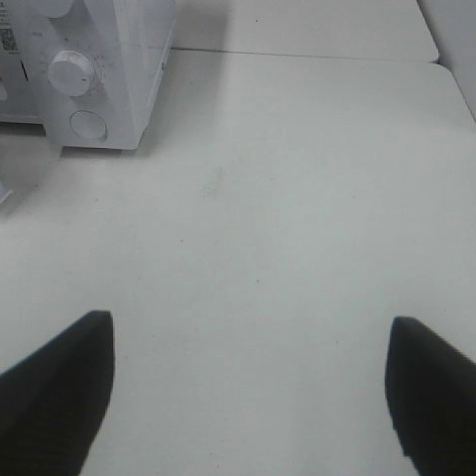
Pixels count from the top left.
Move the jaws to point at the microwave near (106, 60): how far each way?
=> 127 mm left and 45 mm up.
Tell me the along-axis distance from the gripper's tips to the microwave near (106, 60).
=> 374 mm.
